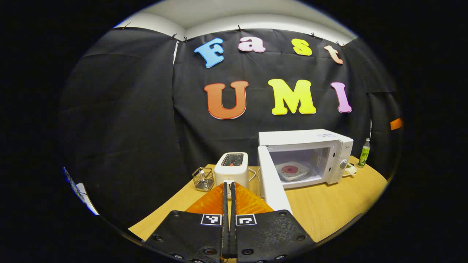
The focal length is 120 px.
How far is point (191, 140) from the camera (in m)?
0.814
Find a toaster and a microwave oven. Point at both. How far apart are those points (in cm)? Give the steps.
Toaster: pixel (231, 167), depth ≈ 39.9 cm
Microwave oven: pixel (305, 157), depth ≈ 52.6 cm
Offset in the image plane ≈ 39.3 cm
Depth offset = 52.6 - 39.9 = 12.7 cm
Total distance = sqrt(offset in the image plane^2 + depth offset^2) = sqrt(39.3^2 + 12.7^2) = 41.3 cm
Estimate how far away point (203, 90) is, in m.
0.771
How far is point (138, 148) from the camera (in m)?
0.511
